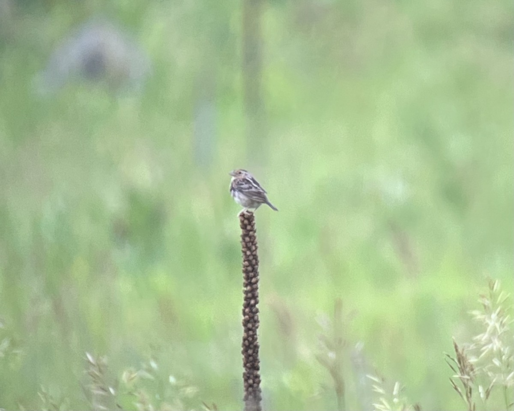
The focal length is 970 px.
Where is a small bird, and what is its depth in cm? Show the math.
Position in the image: (247, 190)
Opposite edges: (229, 172), (277, 210)
Apparent size = √((277 − 229)² + (210 − 172)²) = 61 px
Actual size ≈ 11.0 cm
Distance from the camera = focal length × actual size / apparent size = 970 × 11.0 / 61 = 174.9 cm
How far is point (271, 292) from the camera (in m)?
1.74
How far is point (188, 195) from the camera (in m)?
1.77
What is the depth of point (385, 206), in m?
1.76
